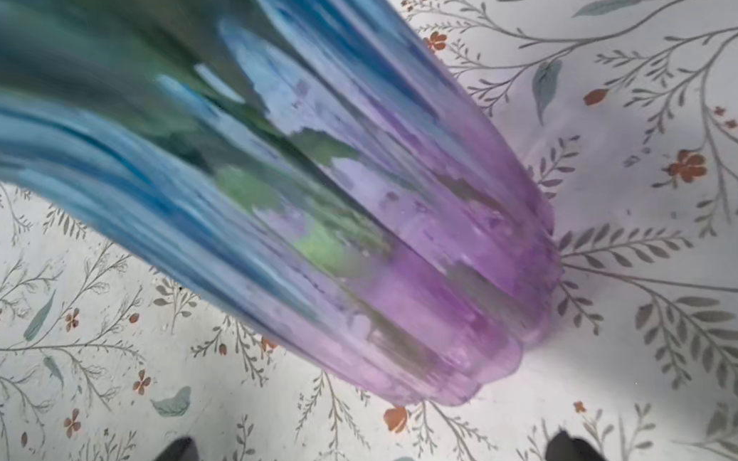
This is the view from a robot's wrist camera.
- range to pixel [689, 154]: 187 mm
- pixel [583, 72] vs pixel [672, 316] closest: Pixel [672, 316]
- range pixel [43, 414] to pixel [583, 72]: 357 mm
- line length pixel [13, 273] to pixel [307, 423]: 283 mm
